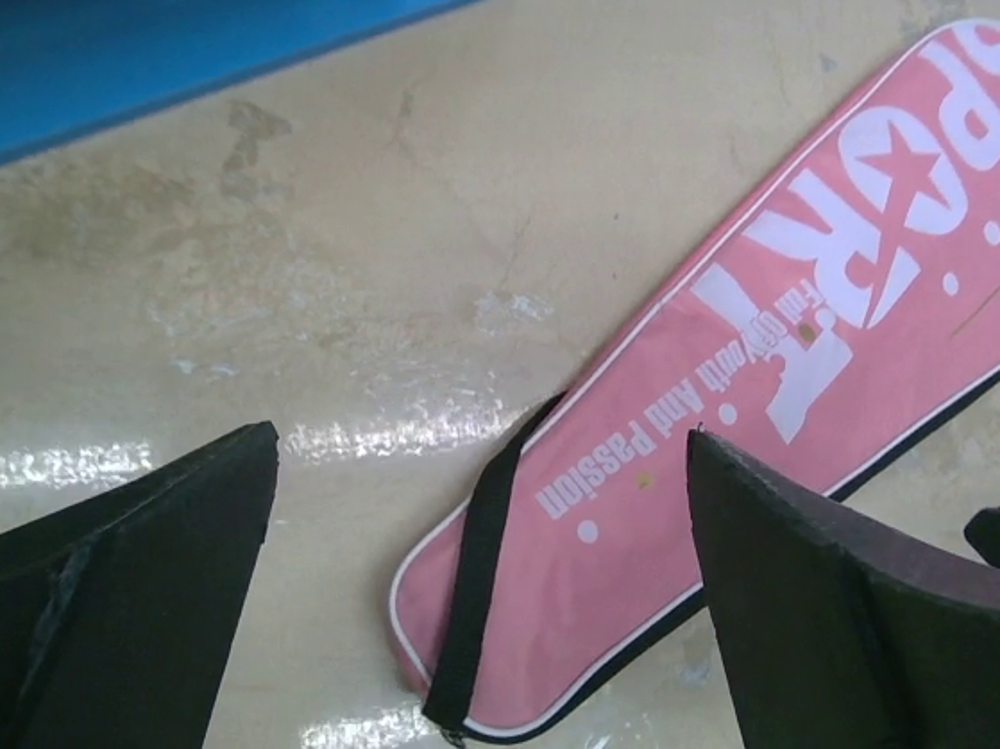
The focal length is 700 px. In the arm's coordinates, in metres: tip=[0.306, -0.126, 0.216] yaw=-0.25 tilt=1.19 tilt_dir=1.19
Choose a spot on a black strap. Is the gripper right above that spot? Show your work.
Black strap: at (453, 685)
Spot straight below the gripper: (368, 508)
Offset right in the image: about 0.037 m
Offset up in the image: about -0.073 m
Image right, in the arm's axes = (cos(yaw), sin(yaw)) = (cos(-0.25), sin(-0.25)) = (0.969, -0.247)
Image up, in the arm's axes = (-sin(yaw), cos(yaw)) = (0.247, 0.969)
Move = offset right * image right + offset up * image up = 0.037 * (0.969, -0.247) + (-0.073) * (0.247, 0.969) = (0.018, -0.080) m
New position = tip + move = (0.306, -0.126) + (0.018, -0.080) = (0.324, -0.206) m
Length of the move = sqrt(0.018^2 + (-0.080)^2) = 0.082 m
Lined up (within 0.02 m)? 0.082 >= 0.02, so no
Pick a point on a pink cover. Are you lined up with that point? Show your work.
Pink cover: at (902, 258)
Spot straight below the gripper: (368, 508)
Offset right in the image: about 0.333 m
Offset up in the image: about 0.163 m
Image right, in the arm's axes = (cos(yaw), sin(yaw)) = (cos(-0.25), sin(-0.25)) = (0.969, -0.247)
Image up, in the arm's axes = (-sin(yaw), cos(yaw)) = (0.247, 0.969)
Move = offset right * image right + offset up * image up = 0.333 * (0.969, -0.247) + 0.163 * (0.247, 0.969) = (0.363, 0.076) m
New position = tip + move = (0.306, -0.126) + (0.363, 0.076) = (0.669, -0.050) m
Length of the move = sqrt(0.363^2 + 0.076^2) = 0.371 m
Lined up (within 0.02 m)? 0.371 >= 0.02, so no
